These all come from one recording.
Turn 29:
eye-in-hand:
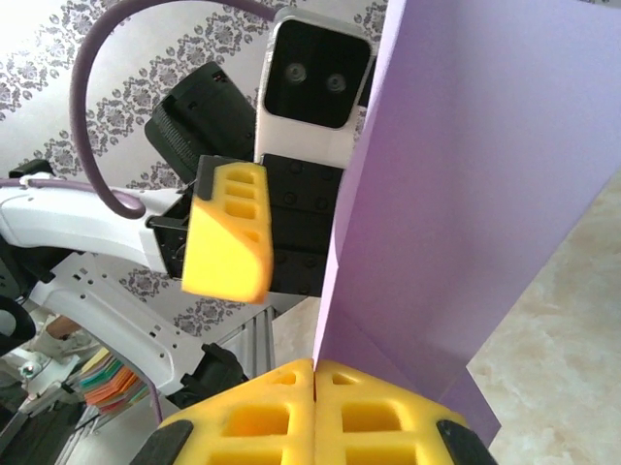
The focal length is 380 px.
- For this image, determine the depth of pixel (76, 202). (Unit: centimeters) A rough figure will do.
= 33
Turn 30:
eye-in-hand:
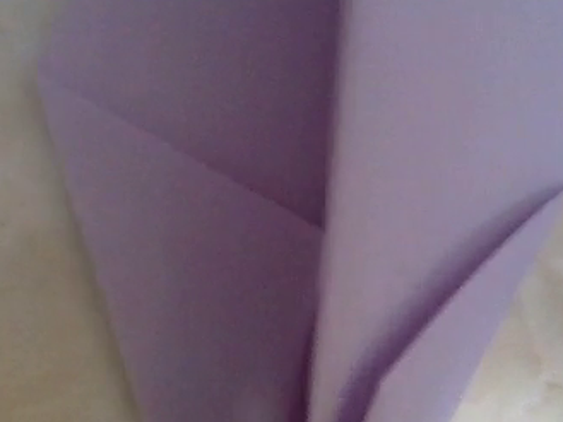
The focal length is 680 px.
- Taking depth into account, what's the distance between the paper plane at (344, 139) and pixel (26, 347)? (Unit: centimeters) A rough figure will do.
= 6
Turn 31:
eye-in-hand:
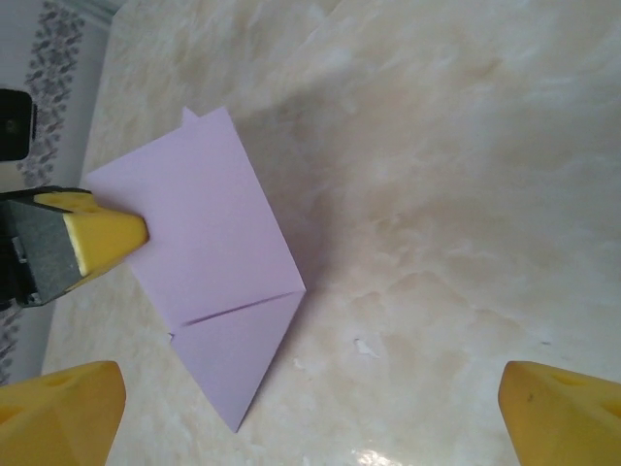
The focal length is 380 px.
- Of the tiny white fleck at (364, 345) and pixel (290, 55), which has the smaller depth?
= tiny white fleck at (364, 345)
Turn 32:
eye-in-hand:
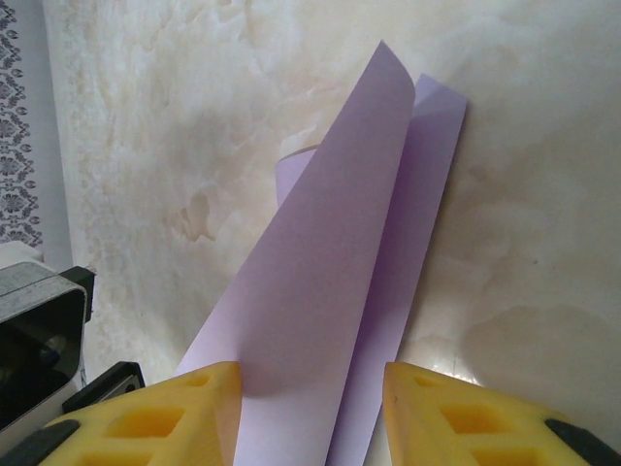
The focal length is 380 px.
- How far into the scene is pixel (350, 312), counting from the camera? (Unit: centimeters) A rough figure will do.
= 9
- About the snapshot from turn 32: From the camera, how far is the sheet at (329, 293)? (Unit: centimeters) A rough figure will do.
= 9
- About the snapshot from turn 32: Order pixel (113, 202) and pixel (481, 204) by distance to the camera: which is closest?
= pixel (481, 204)
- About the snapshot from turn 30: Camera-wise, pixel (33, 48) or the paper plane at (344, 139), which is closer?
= pixel (33, 48)
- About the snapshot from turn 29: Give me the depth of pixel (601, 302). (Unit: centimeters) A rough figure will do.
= 39
